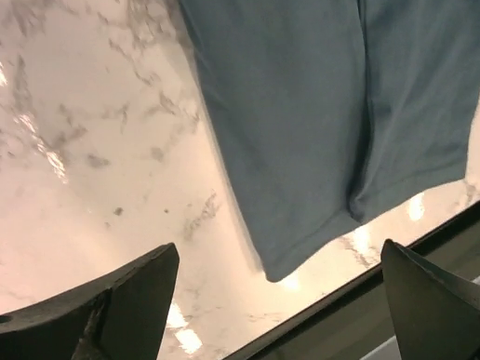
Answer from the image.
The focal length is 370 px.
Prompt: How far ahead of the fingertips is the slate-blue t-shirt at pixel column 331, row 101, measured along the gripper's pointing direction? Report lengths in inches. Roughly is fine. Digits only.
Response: 5

